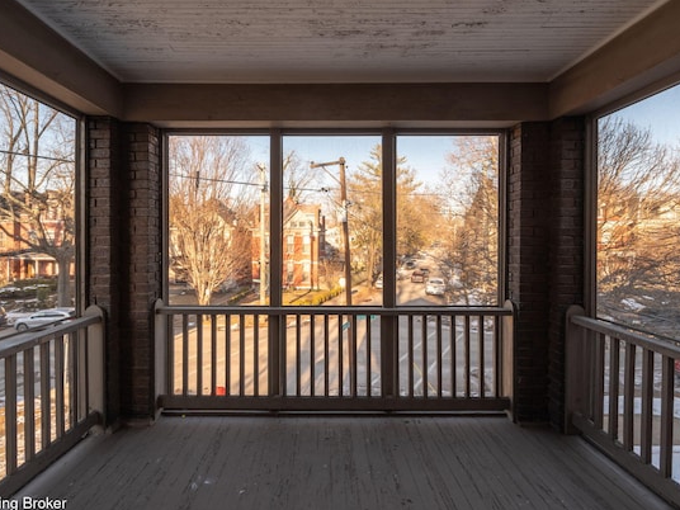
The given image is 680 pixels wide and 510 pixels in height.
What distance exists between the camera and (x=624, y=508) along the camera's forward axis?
216 cm

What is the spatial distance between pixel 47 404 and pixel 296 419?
5.27ft

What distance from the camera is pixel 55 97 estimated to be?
101 inches

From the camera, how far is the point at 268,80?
9.81ft

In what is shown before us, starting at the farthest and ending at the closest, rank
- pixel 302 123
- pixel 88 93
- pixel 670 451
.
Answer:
1. pixel 302 123
2. pixel 88 93
3. pixel 670 451

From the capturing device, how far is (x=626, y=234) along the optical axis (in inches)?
105

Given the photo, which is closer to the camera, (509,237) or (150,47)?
(150,47)

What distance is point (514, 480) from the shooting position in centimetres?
239

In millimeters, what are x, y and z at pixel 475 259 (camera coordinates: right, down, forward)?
(1049, 36, 3320)

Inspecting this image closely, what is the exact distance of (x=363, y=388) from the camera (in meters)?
3.31

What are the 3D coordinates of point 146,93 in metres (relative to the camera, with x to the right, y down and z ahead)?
(-1.39, -1.16, 3.00)

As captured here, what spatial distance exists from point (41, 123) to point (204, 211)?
1.16m

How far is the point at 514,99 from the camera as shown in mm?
3056

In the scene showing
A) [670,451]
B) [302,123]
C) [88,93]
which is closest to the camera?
[670,451]

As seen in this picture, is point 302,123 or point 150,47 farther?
point 302,123

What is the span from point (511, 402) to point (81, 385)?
3069 mm

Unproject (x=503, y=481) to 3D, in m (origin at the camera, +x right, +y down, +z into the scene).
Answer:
(0.91, 1.26, 2.37)

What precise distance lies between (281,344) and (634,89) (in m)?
2.85

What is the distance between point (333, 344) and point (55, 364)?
73.3 inches

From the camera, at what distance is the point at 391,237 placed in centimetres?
330

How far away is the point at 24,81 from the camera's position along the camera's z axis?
232cm

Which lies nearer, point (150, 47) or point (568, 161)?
point (150, 47)

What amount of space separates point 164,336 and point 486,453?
7.98ft
